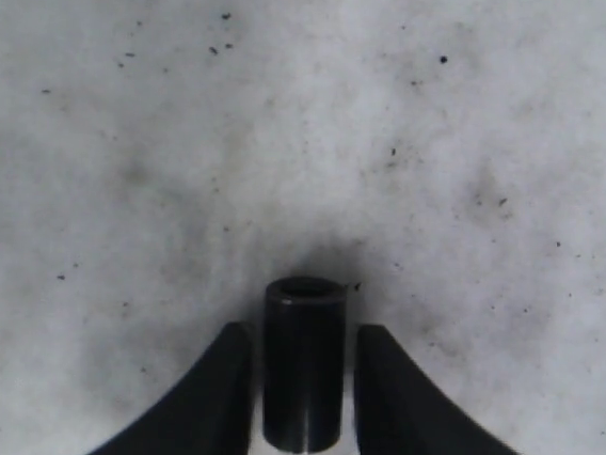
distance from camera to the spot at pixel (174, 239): 11 centimetres.
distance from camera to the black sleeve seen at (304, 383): 10 centimetres.
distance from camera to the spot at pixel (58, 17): 10 centimetres.
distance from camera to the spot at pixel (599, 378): 14 centimetres.
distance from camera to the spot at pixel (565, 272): 13 centimetres.
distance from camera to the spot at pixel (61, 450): 12 centimetres.
